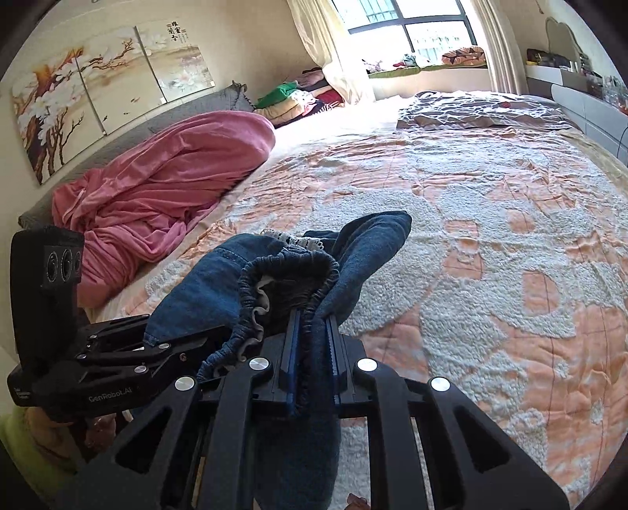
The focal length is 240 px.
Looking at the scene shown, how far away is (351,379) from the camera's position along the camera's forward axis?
75 mm

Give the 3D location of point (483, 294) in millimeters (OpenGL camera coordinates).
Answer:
(170, -36, -193)

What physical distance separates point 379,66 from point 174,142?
2.66 metres

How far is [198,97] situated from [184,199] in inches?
67.17

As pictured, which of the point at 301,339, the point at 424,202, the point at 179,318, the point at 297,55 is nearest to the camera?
the point at 301,339

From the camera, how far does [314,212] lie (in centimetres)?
44.5

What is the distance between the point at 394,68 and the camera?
6.513 ft

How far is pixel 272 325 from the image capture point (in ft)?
0.40

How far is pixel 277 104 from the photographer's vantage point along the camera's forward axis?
1.85 m

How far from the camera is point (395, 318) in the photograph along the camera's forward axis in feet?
0.71

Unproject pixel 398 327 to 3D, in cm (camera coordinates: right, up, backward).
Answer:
(8.0, -6.4, -20.8)

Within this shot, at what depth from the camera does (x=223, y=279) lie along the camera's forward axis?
17.7 centimetres

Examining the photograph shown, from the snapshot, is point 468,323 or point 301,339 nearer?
point 301,339

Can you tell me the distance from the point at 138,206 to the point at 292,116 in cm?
172.7

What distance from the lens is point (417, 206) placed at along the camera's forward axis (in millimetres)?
336

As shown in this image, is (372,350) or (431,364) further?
(372,350)

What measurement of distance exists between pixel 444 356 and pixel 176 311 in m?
0.21

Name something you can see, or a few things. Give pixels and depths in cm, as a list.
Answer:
- pants (220, 290): 17.2 cm
- pink blanket (165, 177): 65.6 cm
- grey patterned cover (471, 106): 67.3 cm
